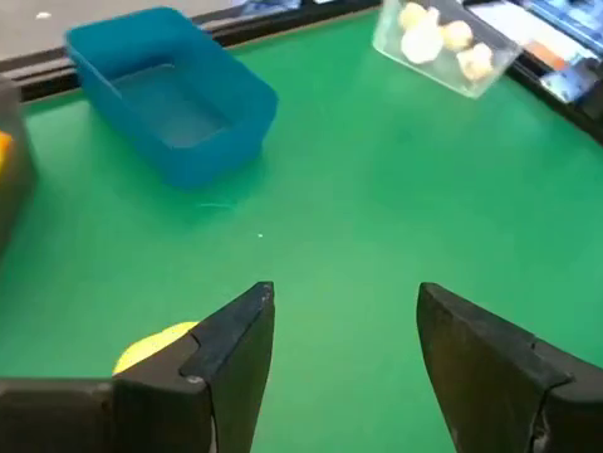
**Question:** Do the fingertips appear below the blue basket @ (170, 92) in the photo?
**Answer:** yes

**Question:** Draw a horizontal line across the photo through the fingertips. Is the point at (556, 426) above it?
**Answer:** no

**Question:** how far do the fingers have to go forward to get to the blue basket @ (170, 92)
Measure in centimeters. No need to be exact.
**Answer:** approx. 39 cm

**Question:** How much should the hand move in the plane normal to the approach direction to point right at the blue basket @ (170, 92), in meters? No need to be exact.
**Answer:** left by 0.15 m and up by 0.05 m

